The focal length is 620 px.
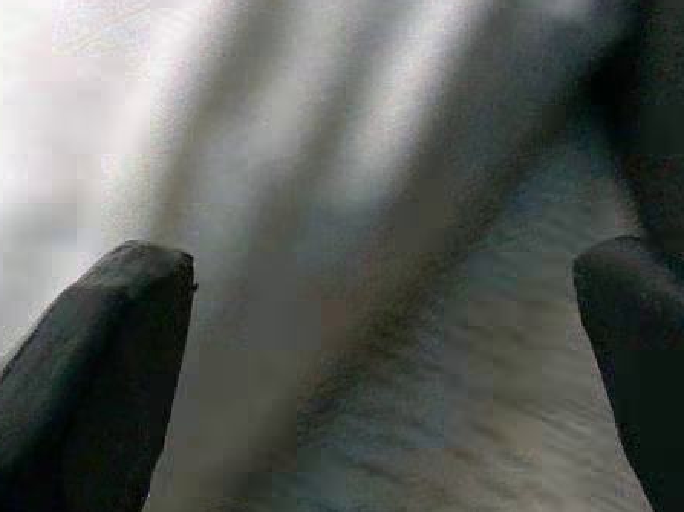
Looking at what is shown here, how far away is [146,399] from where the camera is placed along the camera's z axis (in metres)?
0.081

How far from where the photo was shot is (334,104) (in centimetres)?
18.1

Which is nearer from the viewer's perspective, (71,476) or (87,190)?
(71,476)

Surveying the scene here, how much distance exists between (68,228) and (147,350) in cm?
6.3

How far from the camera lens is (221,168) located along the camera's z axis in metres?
0.152

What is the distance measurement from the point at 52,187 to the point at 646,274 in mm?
119

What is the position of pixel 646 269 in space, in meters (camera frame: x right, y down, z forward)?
(0.041, 0.002, 0.083)

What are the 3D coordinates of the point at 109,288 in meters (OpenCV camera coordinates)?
(-0.028, 0.004, 0.076)

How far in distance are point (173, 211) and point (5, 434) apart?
0.085 metres

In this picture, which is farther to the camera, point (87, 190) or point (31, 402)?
point (87, 190)

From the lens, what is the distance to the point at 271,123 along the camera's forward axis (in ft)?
0.549

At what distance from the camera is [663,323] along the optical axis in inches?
3.01

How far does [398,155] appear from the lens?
0.620ft

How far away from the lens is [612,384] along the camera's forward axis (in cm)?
9.3

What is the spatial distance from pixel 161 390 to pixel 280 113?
101 millimetres

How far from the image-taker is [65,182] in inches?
5.42

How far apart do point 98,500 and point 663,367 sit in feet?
0.220

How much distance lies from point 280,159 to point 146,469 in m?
0.095

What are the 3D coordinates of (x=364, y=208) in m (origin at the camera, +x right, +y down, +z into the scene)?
(0.007, -0.014, 0.177)

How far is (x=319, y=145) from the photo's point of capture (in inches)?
6.72
